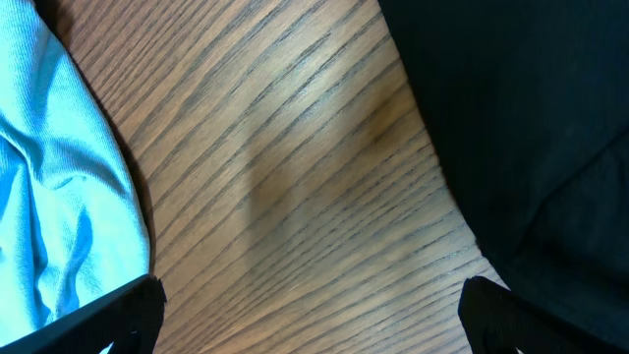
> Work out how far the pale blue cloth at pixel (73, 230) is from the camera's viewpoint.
Somewhere near 18.1 cm.
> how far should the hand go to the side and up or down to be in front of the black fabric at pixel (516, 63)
Adjust 8.2 cm to the right and 5.9 cm up.
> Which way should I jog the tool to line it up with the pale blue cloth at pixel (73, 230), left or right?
Left, no doubt.
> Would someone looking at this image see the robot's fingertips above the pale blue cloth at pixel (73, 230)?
No.
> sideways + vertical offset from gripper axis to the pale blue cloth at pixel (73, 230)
To line the gripper up with the pale blue cloth at pixel (73, 230) in its own frame, it should move 13.7 cm to the left and 3.3 cm down.
